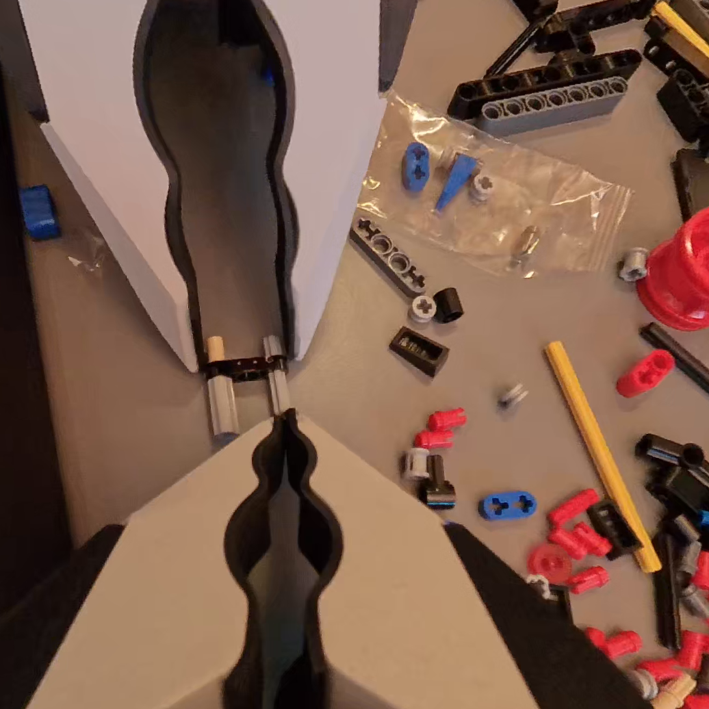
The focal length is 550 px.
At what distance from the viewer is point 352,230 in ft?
0.600

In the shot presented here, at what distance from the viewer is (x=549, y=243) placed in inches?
7.74

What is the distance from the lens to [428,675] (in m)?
0.064

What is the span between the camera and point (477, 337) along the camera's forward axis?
0.590ft

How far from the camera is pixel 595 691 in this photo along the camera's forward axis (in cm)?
6.5

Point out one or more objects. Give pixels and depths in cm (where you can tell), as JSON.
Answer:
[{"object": "grey pin", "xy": [276, 378], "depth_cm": 15.5}, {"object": "clear bag", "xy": [492, 198]}]

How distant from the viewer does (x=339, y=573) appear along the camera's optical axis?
8.0cm

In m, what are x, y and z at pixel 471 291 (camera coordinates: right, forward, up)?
(0.035, 0.186, 0.016)

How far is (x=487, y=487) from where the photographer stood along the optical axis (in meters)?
0.159

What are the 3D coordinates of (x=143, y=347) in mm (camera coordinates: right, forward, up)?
(-61, 155, 0)

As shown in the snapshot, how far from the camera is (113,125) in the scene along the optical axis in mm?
120
